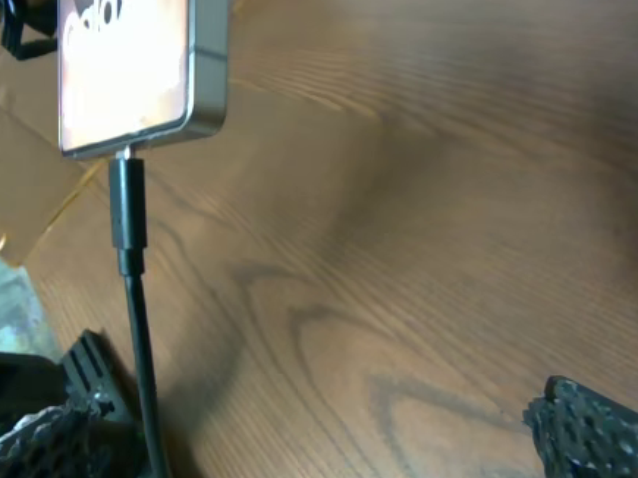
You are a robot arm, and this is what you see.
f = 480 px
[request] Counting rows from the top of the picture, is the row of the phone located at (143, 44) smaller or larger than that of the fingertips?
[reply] Smaller.
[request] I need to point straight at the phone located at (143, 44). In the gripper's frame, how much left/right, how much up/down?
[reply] Left 0.031 m; up 0.071 m.
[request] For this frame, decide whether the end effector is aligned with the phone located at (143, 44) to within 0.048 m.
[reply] No.
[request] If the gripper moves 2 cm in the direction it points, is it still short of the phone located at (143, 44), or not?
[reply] Yes.
